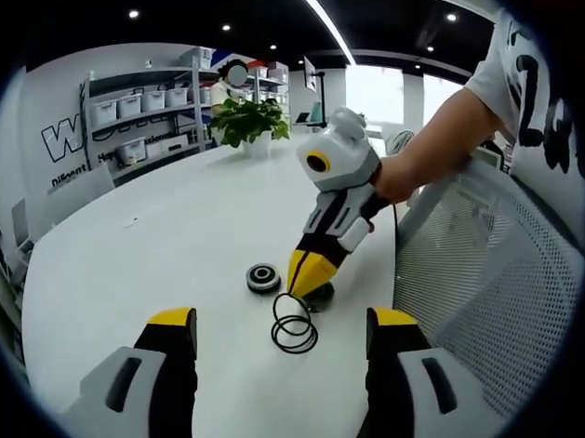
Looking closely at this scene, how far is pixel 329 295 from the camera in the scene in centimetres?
20.6

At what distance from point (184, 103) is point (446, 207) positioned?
2707mm

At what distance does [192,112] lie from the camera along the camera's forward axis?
2.45m

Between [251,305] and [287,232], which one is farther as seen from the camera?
[287,232]

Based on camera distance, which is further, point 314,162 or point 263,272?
point 263,272

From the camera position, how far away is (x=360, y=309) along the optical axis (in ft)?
0.67

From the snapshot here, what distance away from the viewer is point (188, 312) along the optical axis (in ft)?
0.29

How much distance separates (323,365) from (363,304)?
0.09 m

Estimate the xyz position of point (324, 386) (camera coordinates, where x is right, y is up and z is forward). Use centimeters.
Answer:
(2.9, -15.2, 12.9)

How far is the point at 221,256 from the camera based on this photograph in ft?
0.96

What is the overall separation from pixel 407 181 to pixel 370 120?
5374 mm

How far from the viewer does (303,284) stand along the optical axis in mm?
176

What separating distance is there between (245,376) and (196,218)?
0.35 meters

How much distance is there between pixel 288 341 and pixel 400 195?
0.21 meters

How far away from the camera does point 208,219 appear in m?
0.39

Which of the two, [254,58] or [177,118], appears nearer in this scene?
[177,118]

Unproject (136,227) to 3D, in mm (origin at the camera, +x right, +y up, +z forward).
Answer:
(-386, -20, 374)

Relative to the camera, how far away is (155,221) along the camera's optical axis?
396mm

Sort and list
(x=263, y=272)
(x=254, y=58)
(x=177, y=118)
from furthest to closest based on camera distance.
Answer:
(x=254, y=58) → (x=177, y=118) → (x=263, y=272)

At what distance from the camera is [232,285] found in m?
0.24

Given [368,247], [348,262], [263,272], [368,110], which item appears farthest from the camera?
[368,110]

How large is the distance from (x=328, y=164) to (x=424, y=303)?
0.21 m

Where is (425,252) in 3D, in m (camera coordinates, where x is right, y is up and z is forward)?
(0.210, -0.052, 0.256)
